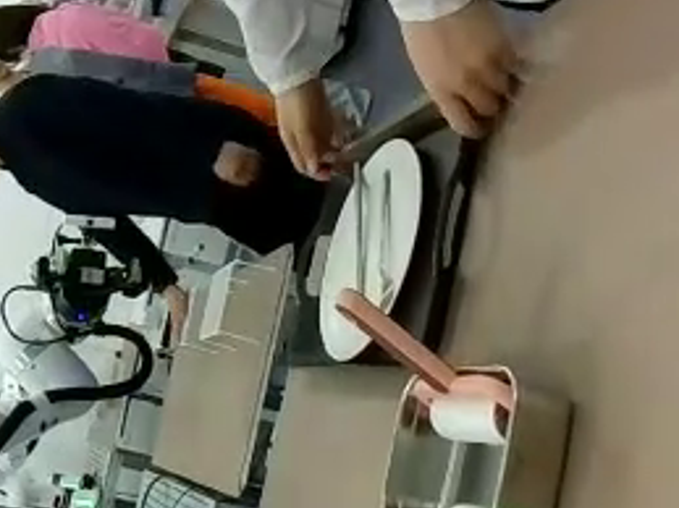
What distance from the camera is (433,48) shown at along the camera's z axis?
0.846m

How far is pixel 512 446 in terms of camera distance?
614 millimetres

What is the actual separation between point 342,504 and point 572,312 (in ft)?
1.318

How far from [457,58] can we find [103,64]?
2.526m

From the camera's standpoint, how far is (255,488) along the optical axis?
2064 mm

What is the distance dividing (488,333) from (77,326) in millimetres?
717

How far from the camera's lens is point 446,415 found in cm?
72.6

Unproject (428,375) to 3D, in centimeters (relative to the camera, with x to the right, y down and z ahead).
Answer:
(6.6, 8.8, 69.1)

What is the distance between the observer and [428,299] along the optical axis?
0.924 meters

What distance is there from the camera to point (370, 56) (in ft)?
13.176

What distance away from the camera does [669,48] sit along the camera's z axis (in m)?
0.654

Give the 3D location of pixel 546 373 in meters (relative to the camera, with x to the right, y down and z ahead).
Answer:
(0.156, 0.088, 0.699)

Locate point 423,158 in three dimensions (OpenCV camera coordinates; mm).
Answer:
(92, -104, 1029)

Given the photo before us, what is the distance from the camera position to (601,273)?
668 millimetres

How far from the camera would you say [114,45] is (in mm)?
3297
